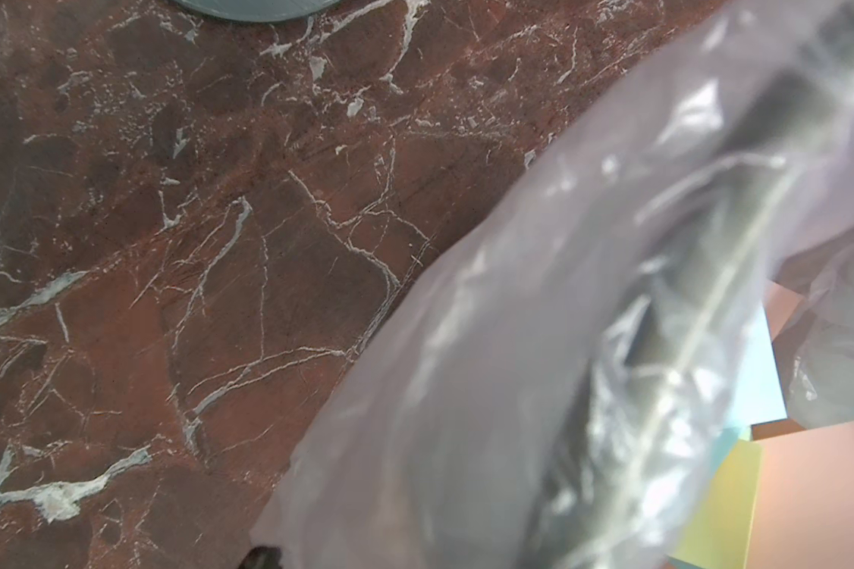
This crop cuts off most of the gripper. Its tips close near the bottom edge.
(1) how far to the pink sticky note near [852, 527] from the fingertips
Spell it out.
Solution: One hundred ninety-eight millimetres
